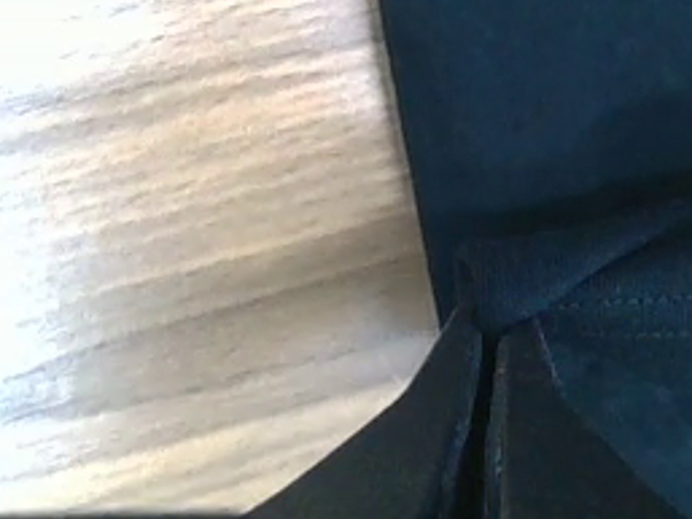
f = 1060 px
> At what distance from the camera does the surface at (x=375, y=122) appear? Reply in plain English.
Close to 167 millimetres.
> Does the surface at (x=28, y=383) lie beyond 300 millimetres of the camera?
No
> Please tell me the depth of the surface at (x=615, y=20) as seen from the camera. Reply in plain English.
I'd estimate 160 millimetres.
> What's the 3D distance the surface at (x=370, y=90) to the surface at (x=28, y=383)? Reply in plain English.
Somewhere around 71 millimetres.
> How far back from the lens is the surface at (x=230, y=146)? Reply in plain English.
About 166 millimetres.
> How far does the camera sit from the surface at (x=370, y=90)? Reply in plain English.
165 millimetres from the camera.
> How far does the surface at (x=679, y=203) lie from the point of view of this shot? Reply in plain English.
Roughly 169 millimetres.
